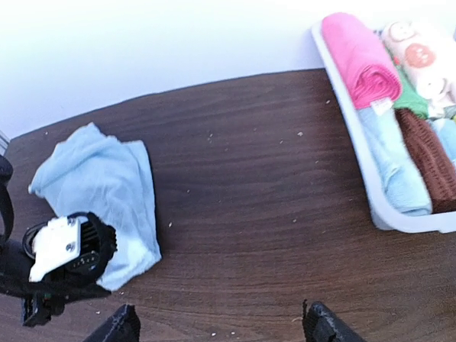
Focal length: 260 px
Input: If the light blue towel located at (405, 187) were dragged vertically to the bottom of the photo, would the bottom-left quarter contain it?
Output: No.
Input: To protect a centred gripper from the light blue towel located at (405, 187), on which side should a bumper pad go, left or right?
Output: Right.
